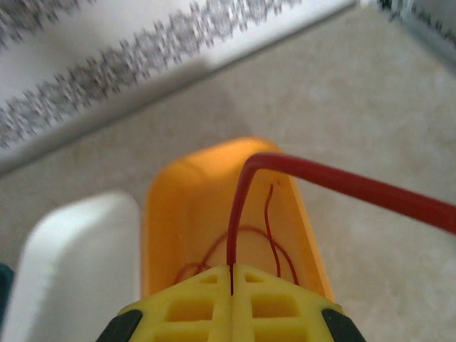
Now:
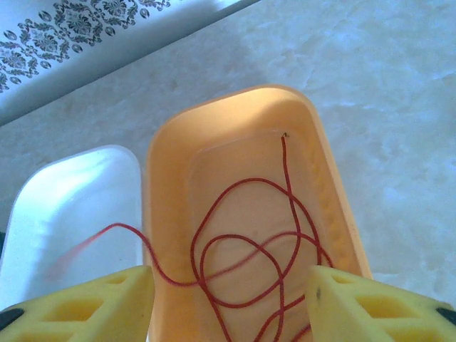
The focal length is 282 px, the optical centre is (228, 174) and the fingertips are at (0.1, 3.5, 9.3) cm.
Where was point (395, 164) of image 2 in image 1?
[360, 202]
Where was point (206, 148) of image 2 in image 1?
[199, 193]
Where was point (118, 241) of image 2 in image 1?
[118, 283]
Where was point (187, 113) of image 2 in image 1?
[181, 162]
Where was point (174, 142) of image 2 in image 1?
[170, 187]
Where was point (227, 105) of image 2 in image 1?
[216, 154]
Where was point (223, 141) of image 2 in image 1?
[214, 187]
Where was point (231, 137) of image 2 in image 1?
[220, 183]
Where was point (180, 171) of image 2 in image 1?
[176, 215]
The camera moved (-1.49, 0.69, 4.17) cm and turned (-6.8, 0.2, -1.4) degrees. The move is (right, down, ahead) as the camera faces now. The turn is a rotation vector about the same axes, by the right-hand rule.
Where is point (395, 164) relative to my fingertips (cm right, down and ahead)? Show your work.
Same point in image 1: (360, 202)
Lens distortion: small
Without the rotation = (360, 202) rotated by (6.8, -0.2, 1.4) degrees = (358, 172)
Shift in x = 358 - 395 = -37 px
Pixels from centre = 358 - 228 = 130 px
Depth = (focal length × move right - pixels from centre × move ahead) / shift = (282 × (-1.49) - 130 × 4.17) / (-37) = (-420.18 - 542.1) / (-37) = -962.28 / (-37) = 26.0 cm
Right of the camera ≈ 15.6 cm
Down from the camera ≈ -0.9 cm
Offset = (right, down, depth) - fingertips = (15.6, -0.9, 26.0) - (0.1, 3.5, 9.3) = (15.5, -4.4, 16.7) cm
Would the fingertips close on that exact spot? no
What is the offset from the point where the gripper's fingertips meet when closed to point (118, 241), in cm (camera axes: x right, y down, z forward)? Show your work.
Same point in image 1: (118, 283)
Lens distortion: small
Without the rotation = (118, 283) rotated by (6.8, -0.2, 1.4) degrees = (119, 244)
Shift in y = 244 - 241 = 3 px, too small to triangulate
Depth by eye ≈ 31.9 cm
Right of the camera ≈ -12.5 cm
Down from the camera ≈ 7.8 cm
Offset = (right, down, depth) - fingertips = (-12.5, 7.8, 31.9) - (0.1, 3.5, 9.3) = (-12.6, 4.3, 22.6) cm
Would the fingertips close on that exact spot? no
